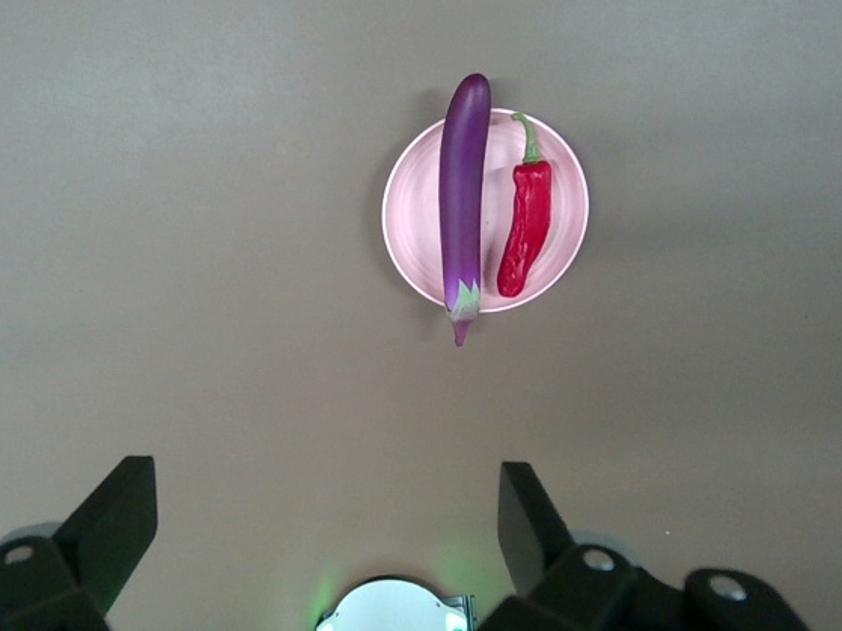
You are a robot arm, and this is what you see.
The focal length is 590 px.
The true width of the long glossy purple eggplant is 37 mm.
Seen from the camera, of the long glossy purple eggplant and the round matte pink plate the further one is the round matte pink plate.
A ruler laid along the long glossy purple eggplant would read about 238 mm.
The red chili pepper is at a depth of 532 mm.
